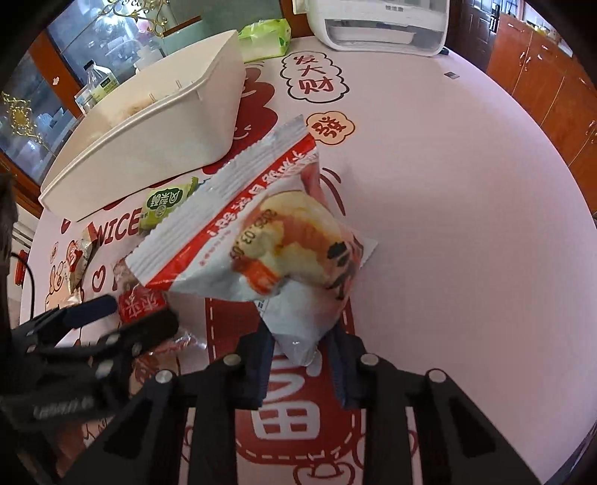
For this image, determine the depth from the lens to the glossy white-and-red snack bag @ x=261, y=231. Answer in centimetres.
6.9 cm.
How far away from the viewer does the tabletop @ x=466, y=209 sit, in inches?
5.7 in.
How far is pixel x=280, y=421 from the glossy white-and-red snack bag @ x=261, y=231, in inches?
4.6 in.
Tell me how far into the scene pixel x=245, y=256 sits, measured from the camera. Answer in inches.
2.8 in.
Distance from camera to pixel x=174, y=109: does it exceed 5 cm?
Yep.
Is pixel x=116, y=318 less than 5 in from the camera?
Nope.
